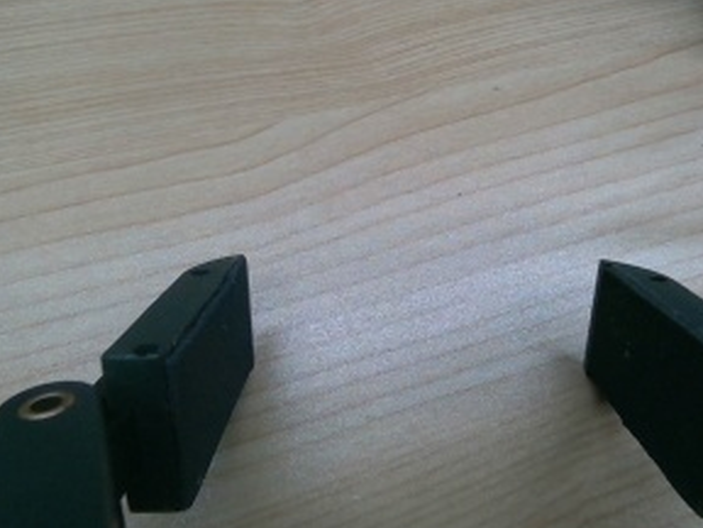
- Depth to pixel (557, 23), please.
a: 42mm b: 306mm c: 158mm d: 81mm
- c: 158mm
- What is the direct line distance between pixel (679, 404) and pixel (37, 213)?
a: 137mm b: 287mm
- a: 137mm
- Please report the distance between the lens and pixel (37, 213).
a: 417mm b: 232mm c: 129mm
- c: 129mm
